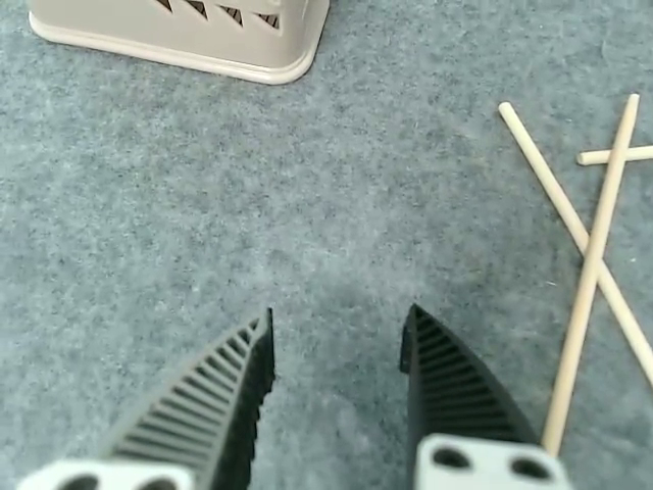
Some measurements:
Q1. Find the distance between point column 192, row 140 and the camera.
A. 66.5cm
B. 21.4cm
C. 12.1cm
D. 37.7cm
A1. B.

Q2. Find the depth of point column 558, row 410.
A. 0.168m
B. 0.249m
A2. A.

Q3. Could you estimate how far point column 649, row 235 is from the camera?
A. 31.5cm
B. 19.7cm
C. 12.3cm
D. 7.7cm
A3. B.

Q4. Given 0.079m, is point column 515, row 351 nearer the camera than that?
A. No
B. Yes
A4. A.

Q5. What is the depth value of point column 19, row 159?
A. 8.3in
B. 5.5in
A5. A.

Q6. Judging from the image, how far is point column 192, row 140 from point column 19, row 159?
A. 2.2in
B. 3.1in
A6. B.

